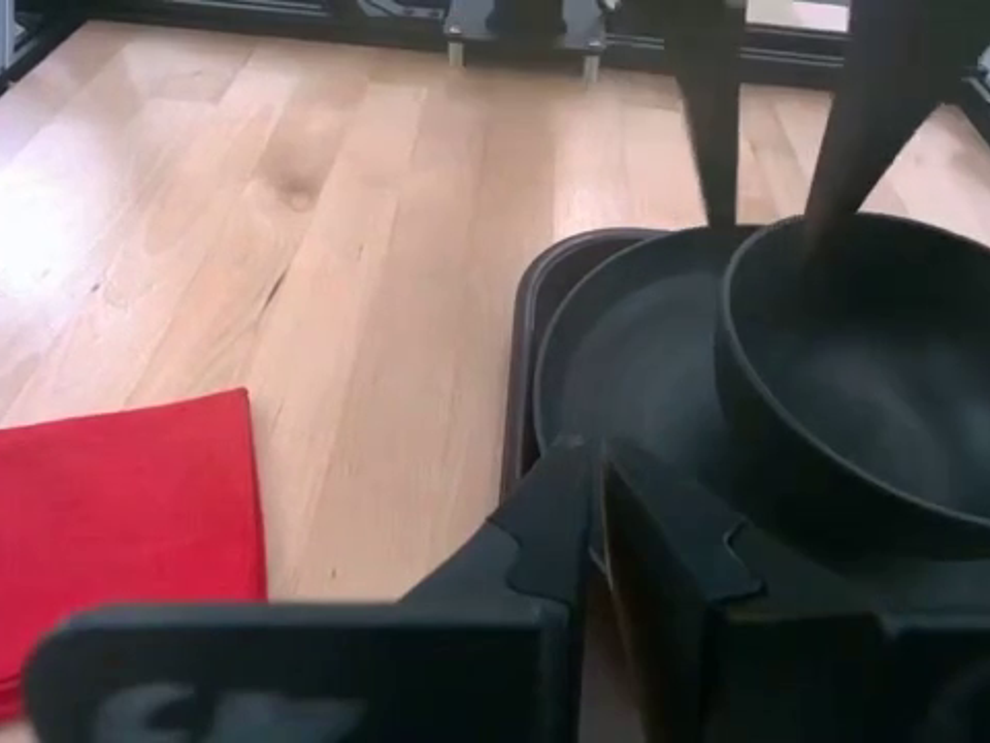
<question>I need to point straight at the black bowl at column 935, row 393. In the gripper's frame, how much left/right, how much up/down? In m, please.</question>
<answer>0.168 meters right and 0.057 meters down</answer>
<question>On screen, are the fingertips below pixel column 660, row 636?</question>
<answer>No</answer>
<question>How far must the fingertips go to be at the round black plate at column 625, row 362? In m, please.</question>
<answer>About 0.212 meters</answer>
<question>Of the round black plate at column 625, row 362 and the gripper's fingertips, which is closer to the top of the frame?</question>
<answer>The round black plate at column 625, row 362</answer>
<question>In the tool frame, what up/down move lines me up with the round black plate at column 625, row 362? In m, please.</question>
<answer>0.051 meters down</answer>
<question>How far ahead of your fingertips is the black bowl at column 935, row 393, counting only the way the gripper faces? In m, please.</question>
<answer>About 0.178 meters</answer>
